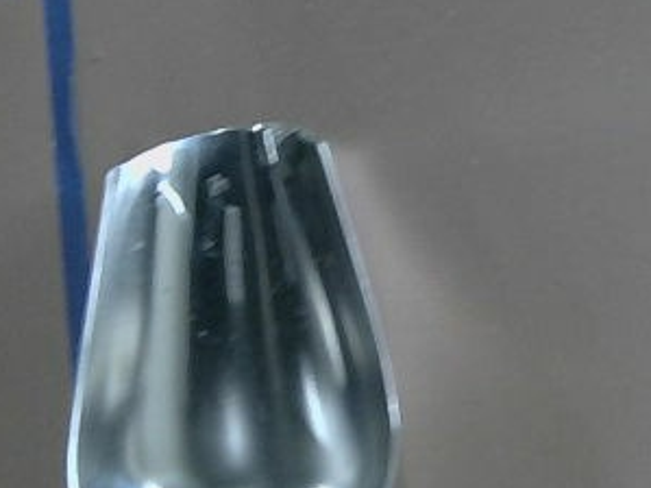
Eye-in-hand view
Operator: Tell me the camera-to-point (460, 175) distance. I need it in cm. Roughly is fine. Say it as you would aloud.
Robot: thirty-two centimetres
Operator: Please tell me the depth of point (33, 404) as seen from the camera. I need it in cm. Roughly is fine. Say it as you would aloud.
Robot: thirty-five centimetres
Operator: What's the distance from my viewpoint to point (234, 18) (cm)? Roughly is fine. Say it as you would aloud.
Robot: thirty-four centimetres
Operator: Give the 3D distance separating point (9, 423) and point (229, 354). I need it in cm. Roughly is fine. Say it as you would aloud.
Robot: nine centimetres
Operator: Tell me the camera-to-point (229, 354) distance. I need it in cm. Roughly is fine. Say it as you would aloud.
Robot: thirty-one centimetres
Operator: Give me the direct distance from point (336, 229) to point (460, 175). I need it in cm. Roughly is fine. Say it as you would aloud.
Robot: four centimetres
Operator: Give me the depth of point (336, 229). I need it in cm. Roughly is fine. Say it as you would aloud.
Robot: thirty-two centimetres
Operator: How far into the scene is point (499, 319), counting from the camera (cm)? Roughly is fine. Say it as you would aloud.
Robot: thirty-two centimetres
